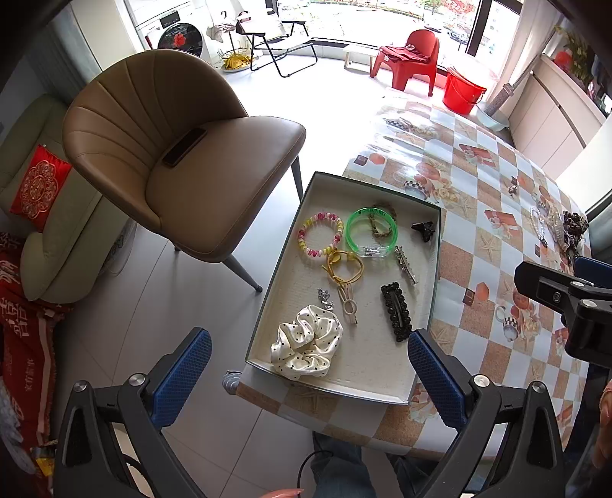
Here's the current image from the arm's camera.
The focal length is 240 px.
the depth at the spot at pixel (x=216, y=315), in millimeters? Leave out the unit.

891

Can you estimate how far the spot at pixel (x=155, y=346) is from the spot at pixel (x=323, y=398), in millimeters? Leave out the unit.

929

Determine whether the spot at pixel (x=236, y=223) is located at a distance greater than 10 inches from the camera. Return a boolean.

True

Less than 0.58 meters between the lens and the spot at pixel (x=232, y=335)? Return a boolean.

False

